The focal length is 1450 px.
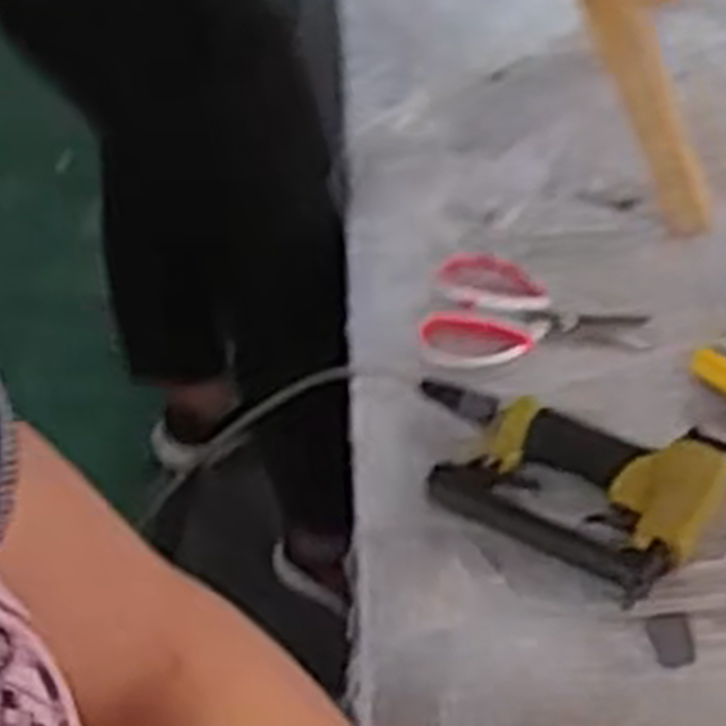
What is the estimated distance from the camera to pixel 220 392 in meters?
1.74

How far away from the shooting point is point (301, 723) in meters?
0.45

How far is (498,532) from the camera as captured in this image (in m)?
1.02

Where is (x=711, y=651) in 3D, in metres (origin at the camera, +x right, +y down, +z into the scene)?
(0.232, 0.192, 0.934)

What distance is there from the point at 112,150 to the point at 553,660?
0.68m

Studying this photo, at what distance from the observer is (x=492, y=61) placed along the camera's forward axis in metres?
1.34

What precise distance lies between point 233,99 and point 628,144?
0.34 m

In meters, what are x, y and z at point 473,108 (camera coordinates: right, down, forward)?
(0.100, -0.225, 1.303)

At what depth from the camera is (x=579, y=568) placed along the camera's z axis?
0.99 meters

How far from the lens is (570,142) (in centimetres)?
121.7

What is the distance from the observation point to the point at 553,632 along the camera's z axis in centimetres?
96.4

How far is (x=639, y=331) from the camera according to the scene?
1.13m

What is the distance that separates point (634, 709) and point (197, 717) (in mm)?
550

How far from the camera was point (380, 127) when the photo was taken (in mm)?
1292

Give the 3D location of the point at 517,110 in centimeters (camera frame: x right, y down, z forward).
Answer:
(13.5, -21.9, 127.3)

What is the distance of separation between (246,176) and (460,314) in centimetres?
31.5
